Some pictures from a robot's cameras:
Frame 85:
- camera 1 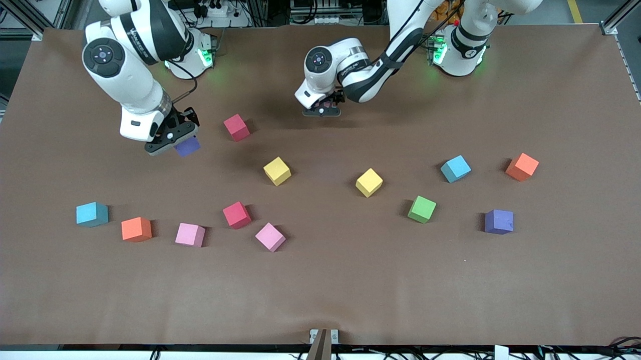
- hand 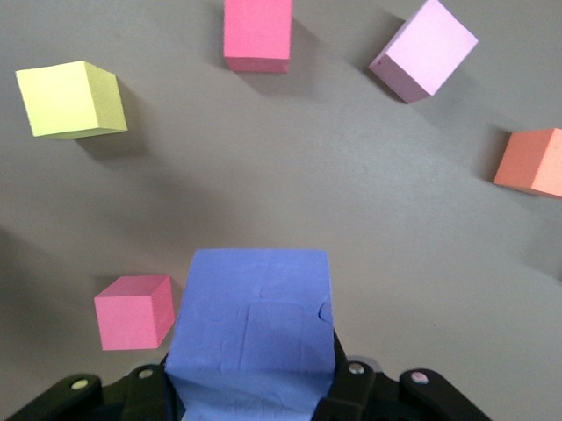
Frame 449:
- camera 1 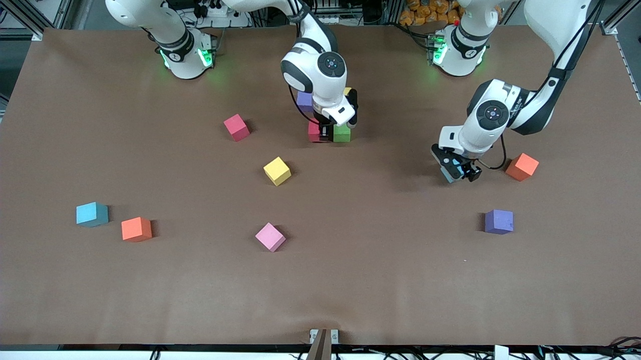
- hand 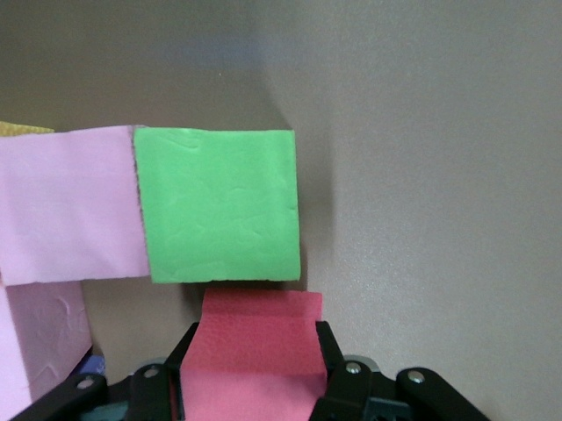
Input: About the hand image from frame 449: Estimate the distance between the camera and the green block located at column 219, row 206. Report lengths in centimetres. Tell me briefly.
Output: 12.9 centimeters from the camera.
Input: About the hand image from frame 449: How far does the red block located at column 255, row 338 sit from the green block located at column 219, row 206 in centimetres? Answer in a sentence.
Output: The distance is about 5.1 centimeters.
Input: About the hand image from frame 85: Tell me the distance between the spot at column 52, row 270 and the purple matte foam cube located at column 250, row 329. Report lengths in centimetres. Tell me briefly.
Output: Roughly 38.5 centimeters.
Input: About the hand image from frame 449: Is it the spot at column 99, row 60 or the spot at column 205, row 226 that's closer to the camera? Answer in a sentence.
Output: It looks like the spot at column 205, row 226 is nearer.
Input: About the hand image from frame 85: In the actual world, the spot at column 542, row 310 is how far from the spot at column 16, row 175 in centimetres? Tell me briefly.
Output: Around 64.1 centimeters, point to point.
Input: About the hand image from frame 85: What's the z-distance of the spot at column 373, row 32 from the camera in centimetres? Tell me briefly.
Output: Roughly 35.7 centimeters from the viewpoint.
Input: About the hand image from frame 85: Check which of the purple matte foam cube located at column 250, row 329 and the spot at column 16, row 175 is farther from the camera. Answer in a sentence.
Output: The spot at column 16, row 175, it's more distant.
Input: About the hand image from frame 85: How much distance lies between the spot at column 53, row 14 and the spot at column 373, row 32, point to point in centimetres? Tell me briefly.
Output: Looks like 33.6 centimeters.
